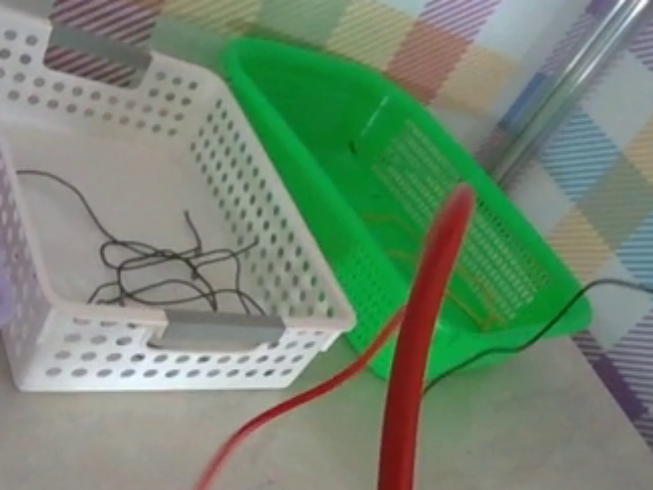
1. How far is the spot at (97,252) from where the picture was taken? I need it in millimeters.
About 574 millimeters.
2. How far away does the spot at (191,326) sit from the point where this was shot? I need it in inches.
About 17.5 inches.
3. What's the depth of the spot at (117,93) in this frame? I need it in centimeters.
About 66.7 centimeters.
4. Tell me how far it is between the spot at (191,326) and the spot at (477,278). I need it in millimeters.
About 422 millimeters.
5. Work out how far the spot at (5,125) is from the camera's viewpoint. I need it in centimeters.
About 63.0 centimeters.
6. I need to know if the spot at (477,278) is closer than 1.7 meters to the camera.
Yes.
